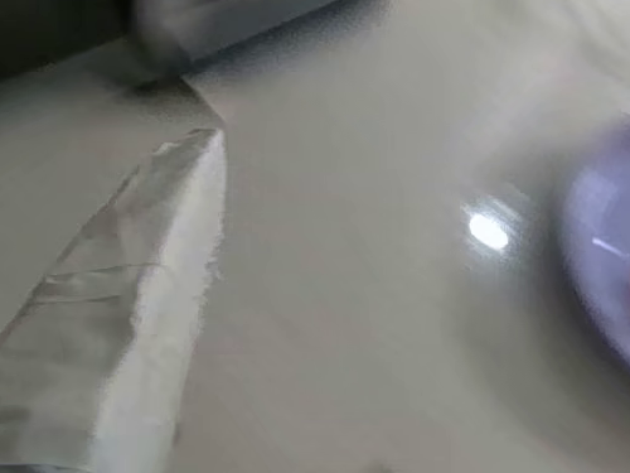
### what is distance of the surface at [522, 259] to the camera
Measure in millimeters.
approximately 446 mm

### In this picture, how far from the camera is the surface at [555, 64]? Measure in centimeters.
approximately 52.2 cm

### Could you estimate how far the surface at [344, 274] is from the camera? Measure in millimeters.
approximately 419 mm

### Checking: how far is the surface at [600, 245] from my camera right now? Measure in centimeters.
approximately 45.6 cm

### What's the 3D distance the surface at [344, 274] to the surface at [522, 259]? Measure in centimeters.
approximately 10.4 cm

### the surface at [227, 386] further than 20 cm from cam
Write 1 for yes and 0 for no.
1

